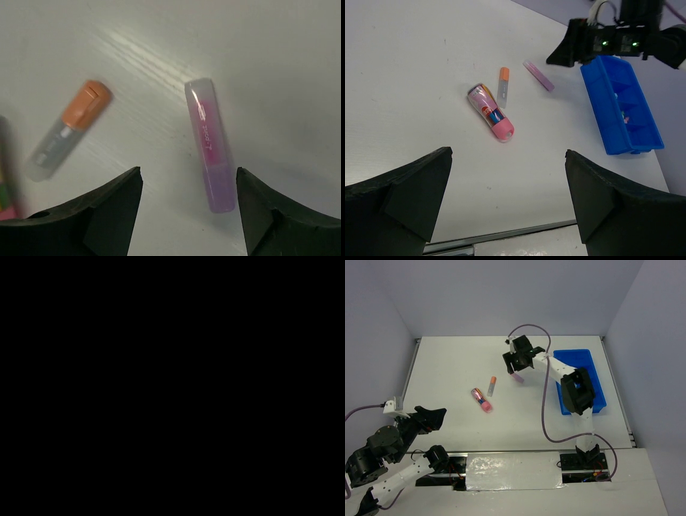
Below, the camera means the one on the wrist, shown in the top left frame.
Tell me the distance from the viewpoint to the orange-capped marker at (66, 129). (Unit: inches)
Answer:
Its depth is about 8.8 in.
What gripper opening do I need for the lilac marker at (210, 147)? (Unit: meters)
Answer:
Looks like 0.028 m.
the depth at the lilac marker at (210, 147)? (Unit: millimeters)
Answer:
That's 206 mm.
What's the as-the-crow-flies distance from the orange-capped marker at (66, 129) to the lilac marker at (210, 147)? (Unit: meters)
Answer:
Just about 0.139 m.
